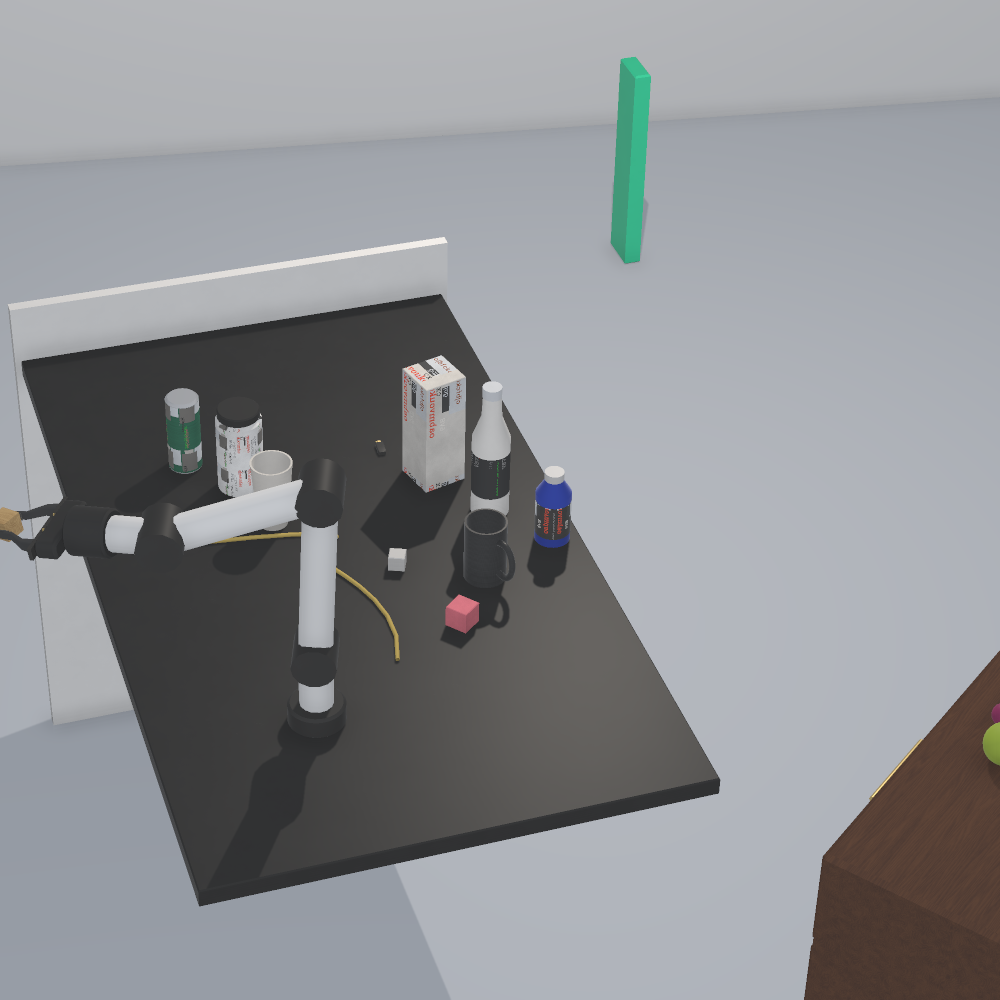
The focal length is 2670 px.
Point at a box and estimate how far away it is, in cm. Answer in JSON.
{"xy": [433, 423], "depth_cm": 413.7}
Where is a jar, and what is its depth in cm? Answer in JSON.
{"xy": [237, 443], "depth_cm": 411.7}
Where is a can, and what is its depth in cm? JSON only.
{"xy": [183, 430], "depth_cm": 418.0}
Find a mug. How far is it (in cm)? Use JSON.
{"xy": [487, 549], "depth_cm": 397.8}
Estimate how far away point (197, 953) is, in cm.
451.6
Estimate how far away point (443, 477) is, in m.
4.213
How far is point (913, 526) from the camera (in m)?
5.509
